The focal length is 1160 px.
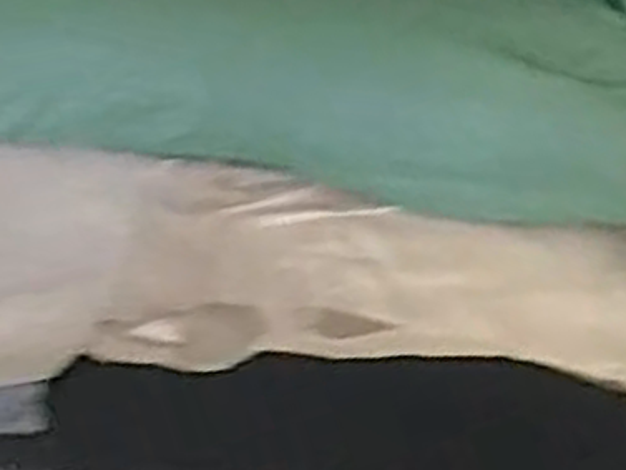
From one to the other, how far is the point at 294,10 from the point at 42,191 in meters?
0.311

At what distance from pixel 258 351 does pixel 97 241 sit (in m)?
0.192

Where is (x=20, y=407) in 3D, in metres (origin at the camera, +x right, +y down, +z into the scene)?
(-0.236, 0.141, 0.987)

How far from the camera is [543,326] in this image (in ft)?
3.491

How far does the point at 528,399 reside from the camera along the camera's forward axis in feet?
3.309

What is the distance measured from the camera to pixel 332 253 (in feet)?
3.715

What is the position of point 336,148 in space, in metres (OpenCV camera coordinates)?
(0.025, -0.089, 1.188)

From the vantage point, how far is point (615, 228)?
1137 mm

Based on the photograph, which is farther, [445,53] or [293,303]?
[445,53]

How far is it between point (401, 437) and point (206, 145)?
380mm

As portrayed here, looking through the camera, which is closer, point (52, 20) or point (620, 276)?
point (620, 276)

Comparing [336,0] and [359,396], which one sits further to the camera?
[336,0]

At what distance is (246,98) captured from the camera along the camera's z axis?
1.172 meters

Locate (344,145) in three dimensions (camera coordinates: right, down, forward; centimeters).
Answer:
(3.4, -9.2, 118.2)

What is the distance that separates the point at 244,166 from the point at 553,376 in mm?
387

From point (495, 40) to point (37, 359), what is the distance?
21.68 inches

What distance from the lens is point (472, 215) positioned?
46.20 inches

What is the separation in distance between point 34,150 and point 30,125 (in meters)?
0.025

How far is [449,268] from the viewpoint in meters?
1.122

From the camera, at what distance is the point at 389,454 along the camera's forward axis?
960 mm

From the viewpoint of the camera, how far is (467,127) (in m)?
1.181
